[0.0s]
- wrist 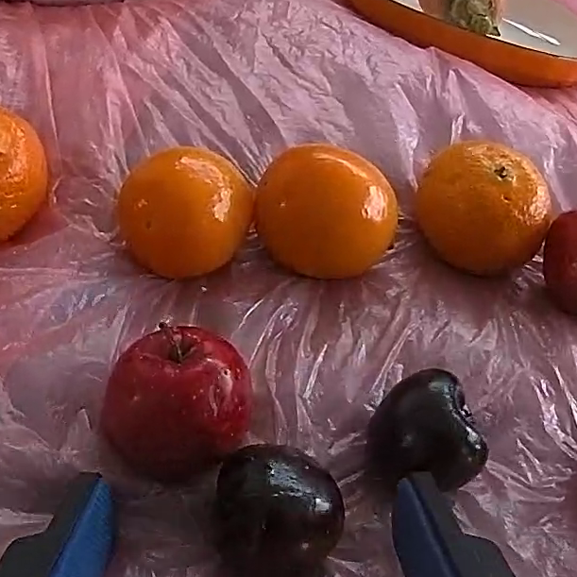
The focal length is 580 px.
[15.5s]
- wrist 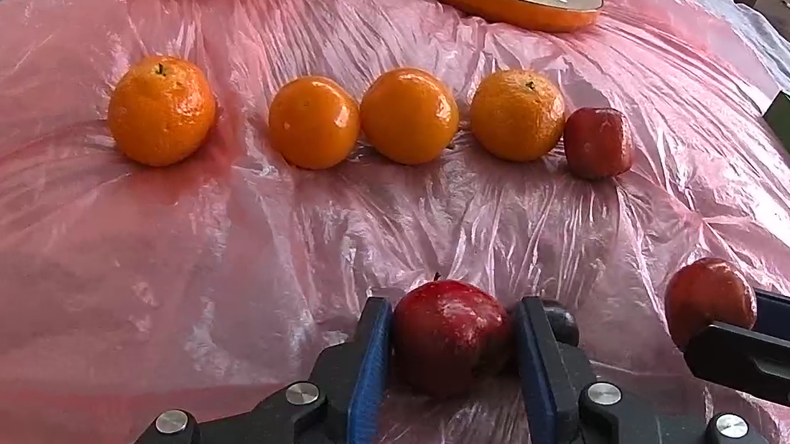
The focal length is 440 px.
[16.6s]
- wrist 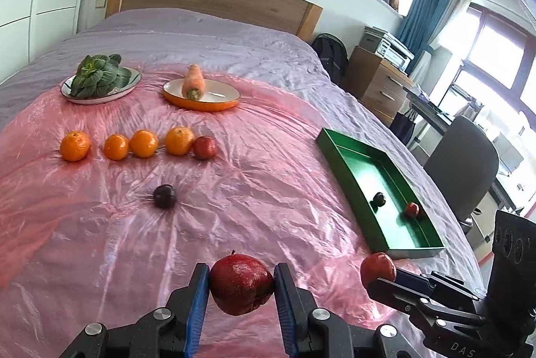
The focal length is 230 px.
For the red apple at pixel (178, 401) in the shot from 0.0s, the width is 3.1 cm.
